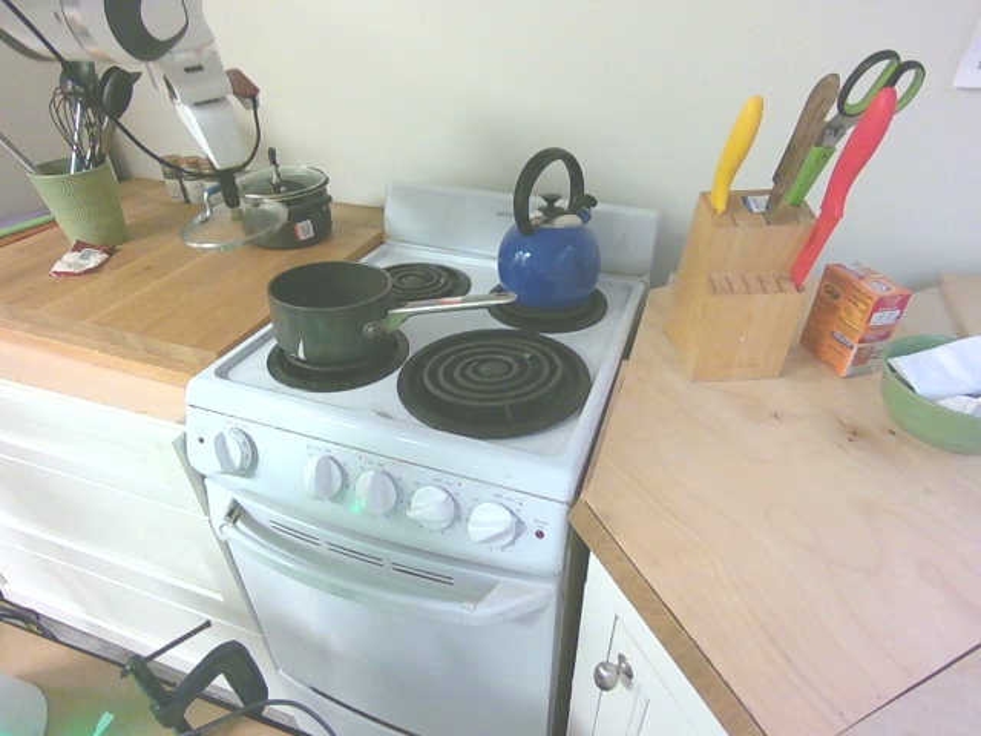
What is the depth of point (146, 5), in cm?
60.0
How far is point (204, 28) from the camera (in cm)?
70.5
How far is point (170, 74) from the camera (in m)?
0.688
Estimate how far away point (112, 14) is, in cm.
58.1
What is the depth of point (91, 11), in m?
0.579
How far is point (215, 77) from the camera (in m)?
0.696
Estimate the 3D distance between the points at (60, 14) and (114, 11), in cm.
5.8
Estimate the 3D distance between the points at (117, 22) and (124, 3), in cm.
1.9
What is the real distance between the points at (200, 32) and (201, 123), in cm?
10.6
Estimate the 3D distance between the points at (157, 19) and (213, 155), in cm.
15.0
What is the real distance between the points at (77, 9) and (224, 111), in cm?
16.1
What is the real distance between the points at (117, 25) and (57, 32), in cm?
7.0
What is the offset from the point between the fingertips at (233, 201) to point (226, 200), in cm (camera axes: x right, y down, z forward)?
-0.4, 0.2, -1.6
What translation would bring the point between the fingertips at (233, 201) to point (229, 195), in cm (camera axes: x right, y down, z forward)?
0.1, -0.4, -1.8
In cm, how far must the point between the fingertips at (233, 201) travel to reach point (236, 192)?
2.1
